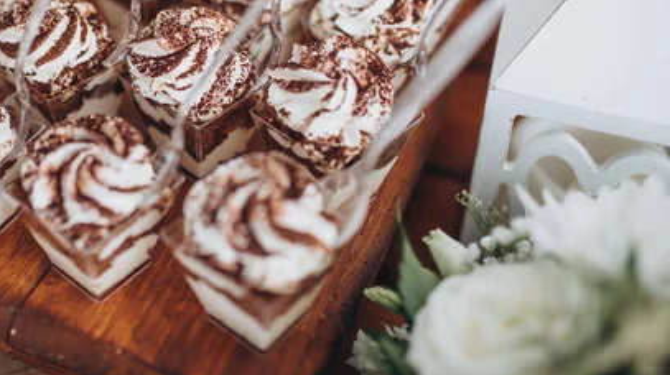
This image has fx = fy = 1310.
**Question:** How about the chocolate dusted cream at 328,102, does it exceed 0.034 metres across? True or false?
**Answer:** True.

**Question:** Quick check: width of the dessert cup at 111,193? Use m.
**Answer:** 0.054 metres wide.

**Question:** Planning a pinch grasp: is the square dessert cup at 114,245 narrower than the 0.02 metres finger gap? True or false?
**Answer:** False.

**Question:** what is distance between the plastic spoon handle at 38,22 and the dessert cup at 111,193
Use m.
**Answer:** Somewhere around 0.064 metres.

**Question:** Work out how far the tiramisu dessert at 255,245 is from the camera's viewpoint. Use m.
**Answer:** It's 0.411 metres away.

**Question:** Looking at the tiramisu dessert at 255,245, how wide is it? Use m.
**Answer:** Something like 0.053 metres.

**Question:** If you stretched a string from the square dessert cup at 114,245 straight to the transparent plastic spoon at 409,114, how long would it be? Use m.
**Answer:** Around 0.109 metres, point to point.

